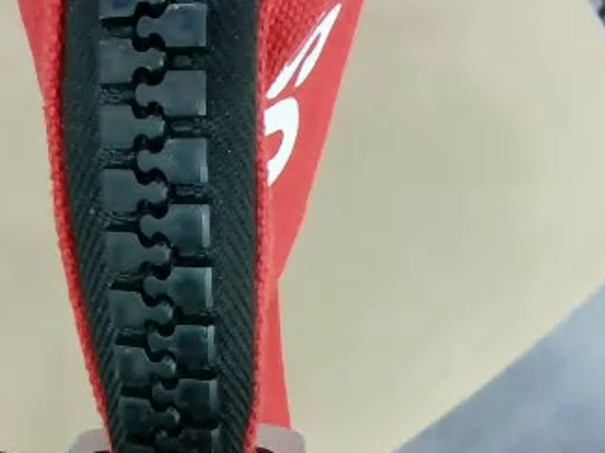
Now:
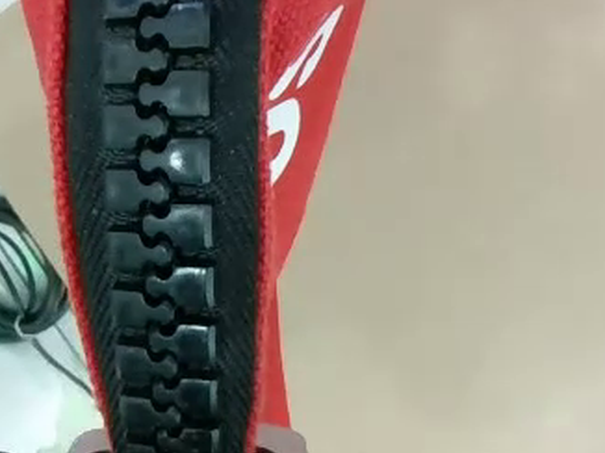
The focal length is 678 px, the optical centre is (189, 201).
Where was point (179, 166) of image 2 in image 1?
moved
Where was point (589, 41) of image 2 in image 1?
hidden
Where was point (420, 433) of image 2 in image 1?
hidden
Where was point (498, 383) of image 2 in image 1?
hidden
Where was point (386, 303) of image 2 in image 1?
hidden
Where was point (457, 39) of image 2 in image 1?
hidden
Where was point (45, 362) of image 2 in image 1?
out of view
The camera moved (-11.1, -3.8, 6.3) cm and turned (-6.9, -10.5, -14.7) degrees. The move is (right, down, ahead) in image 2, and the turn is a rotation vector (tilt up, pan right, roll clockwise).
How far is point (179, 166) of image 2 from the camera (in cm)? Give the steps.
Match in image 1: it moved, so can't triangulate
Depth: about 7.2 cm
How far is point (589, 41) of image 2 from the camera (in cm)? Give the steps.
Match in image 1: hidden, so can't triangulate
Depth: about 31.8 cm
